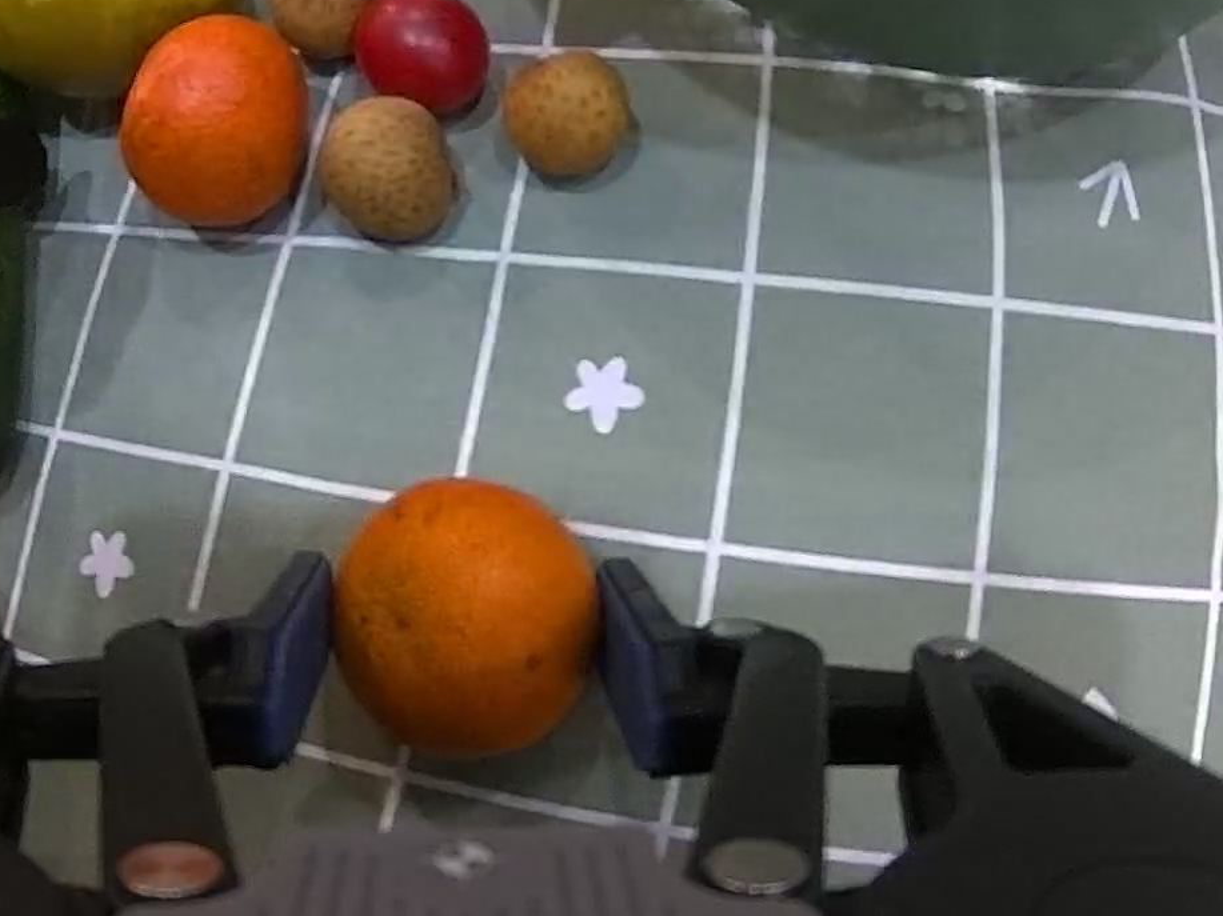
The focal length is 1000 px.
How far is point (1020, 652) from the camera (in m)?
0.146
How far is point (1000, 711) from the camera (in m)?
0.078
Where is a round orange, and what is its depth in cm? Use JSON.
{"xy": [464, 615], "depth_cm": 13.9}
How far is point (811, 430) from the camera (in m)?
0.169
